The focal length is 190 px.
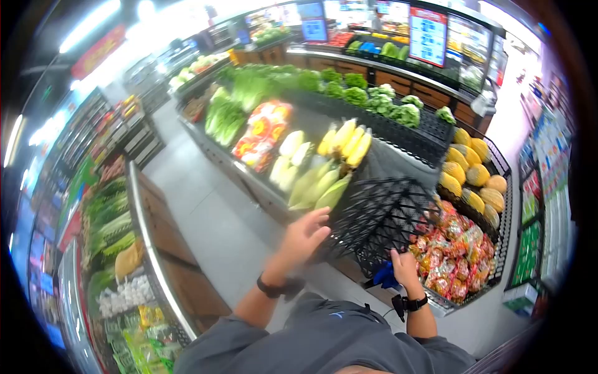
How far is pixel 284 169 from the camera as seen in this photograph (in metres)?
1.034

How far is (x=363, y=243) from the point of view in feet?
1.884

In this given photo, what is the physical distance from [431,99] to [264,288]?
8.527 ft

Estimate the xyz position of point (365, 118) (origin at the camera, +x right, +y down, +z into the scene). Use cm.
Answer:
(41.0, -33.6, 99.6)

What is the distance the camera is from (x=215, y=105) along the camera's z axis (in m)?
1.434

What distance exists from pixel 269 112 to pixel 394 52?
2.025 metres

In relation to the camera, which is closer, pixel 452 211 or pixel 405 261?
pixel 405 261

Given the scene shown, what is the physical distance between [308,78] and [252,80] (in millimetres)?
426

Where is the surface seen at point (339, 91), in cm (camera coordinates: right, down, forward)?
(31.8, -59.9, 120.6)

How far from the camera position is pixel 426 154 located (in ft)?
2.598

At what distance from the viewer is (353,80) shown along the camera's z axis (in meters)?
1.342

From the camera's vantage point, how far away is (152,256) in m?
1.043

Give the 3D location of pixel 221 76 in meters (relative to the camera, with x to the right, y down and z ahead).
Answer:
(-0.889, -1.234, 1.980)

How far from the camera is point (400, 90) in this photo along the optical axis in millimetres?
2141

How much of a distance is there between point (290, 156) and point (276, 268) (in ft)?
2.644

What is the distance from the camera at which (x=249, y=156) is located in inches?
44.42

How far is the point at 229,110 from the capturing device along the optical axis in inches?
50.41

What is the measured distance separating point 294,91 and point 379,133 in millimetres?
711

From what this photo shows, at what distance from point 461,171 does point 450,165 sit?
89 millimetres
